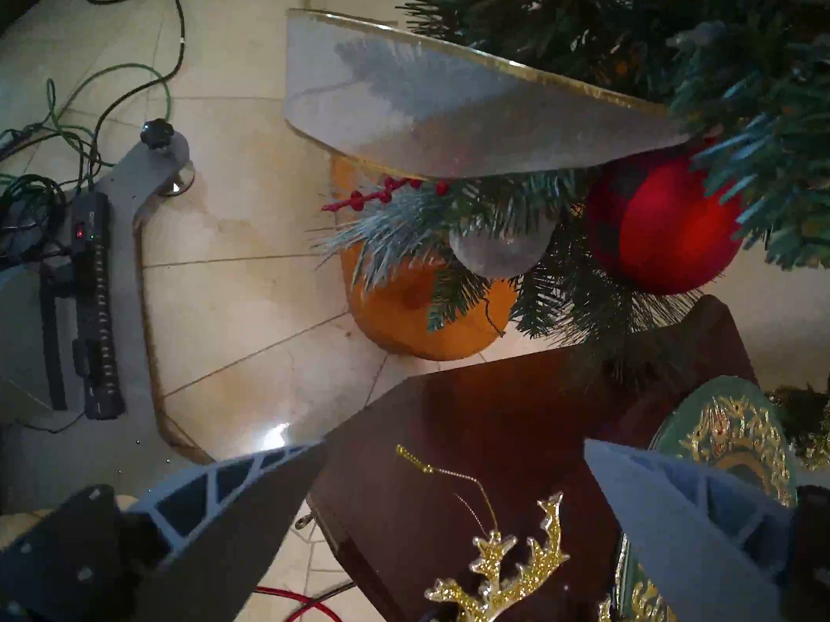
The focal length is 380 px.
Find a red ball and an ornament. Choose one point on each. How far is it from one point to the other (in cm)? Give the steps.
Red ball: pixel (659, 235), depth ≈ 16.2 cm
Ornament: pixel (503, 256), depth ≈ 27.6 cm
Offset in the image plane ≈ 5.8 cm
Depth offset = 27.6 - 16.2 = 11.4 cm
Straight-line distance = sqrt(offset in the image plane^2 + depth offset^2) = sqrt(5.8^2 + 11.4^2) = 12.8 cm
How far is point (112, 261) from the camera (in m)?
0.559
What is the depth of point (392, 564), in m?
0.216
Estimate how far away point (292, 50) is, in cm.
17.9
